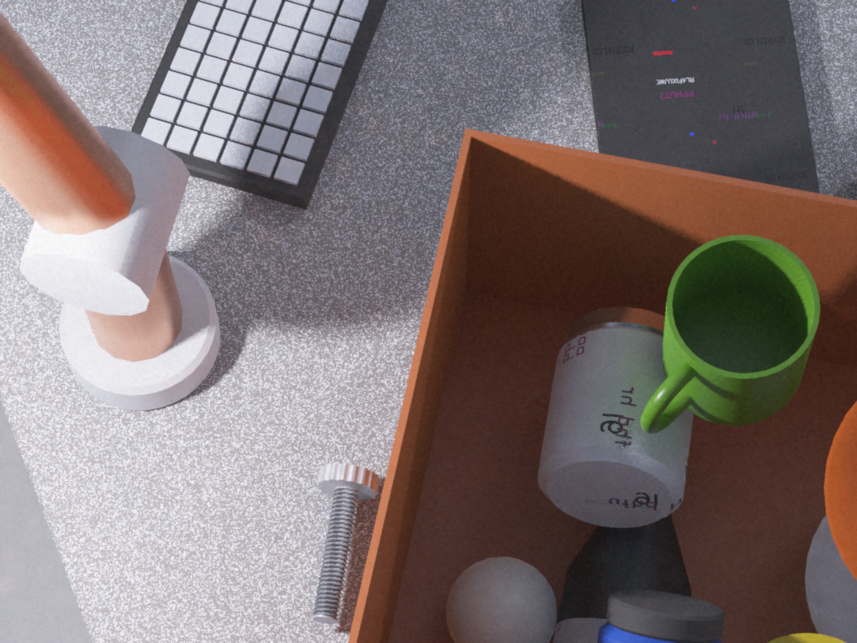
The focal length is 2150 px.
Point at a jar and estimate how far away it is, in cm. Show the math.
Location: (605, 424)
Opposite edges: (604, 525), (635, 308)
Apparent span = √((635 − 604)² + (525 − 308)²) = 219 px
True span ≈ 12.9 cm
Distance from the camera = focal length × true span / apparent span = 2150 × 12.9 / 219 = 126.6 cm
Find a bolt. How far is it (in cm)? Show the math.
Location: (339, 530)
Opposite edges: (324, 622), (350, 465)
Apparent span = √((350 − 324)² + (622 − 465)²) = 159 px
True span ≈ 9.8 cm
Distance from the camera = focal length × true span / apparent span = 2150 × 9.8 / 159 = 132.5 cm
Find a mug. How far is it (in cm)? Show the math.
Location: (735, 329)
Opposite edges: (664, 326), (807, 357)
Apparent span = √((807 − 664)² + (357 − 326)²) = 146 px
True span ≈ 7.8 cm
Distance from the camera = focal length × true span / apparent span = 2150 × 7.8 / 146 = 114.9 cm
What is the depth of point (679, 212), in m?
1.245
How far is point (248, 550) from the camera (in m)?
1.347
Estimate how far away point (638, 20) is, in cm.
148.1
